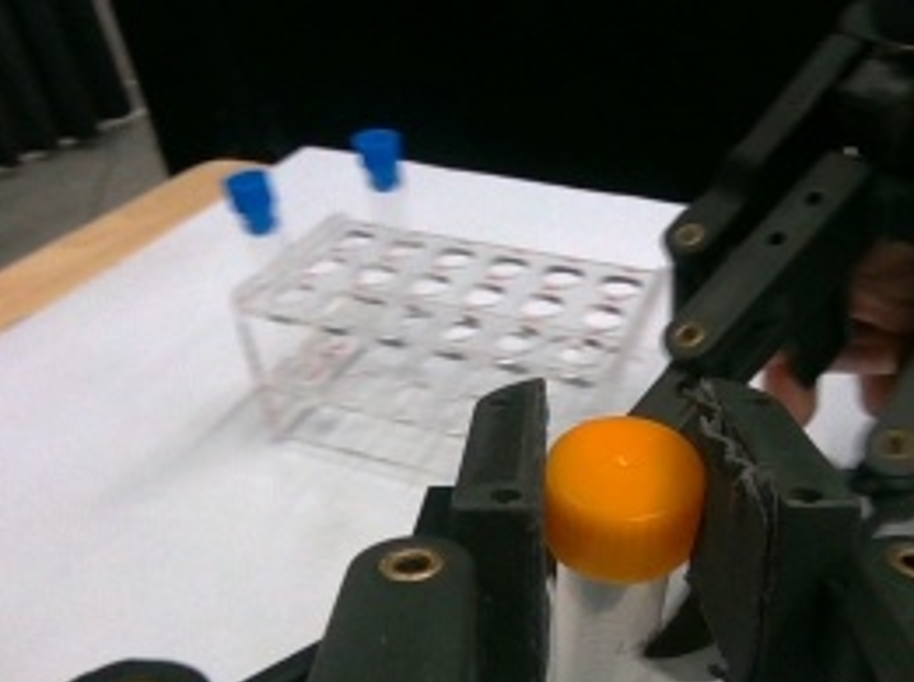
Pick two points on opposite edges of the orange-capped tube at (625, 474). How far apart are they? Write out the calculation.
True span ≈ 2.3 cm
Opposite edges: (625, 417), (625, 582)
Span in pixels = 582 - 417 = 165 px
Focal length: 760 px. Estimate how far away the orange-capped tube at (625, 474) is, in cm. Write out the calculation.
Depth = focal length * true span / span in pixels = 760 * 2.3 / 165 = 10.6 cm
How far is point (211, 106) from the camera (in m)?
1.36
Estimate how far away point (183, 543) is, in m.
0.29
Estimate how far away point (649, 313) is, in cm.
28.9
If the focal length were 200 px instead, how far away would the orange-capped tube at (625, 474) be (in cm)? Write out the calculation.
Depth = focal length * true span / span in pixels = 200 * 2.3 / 165 = 2.8 cm
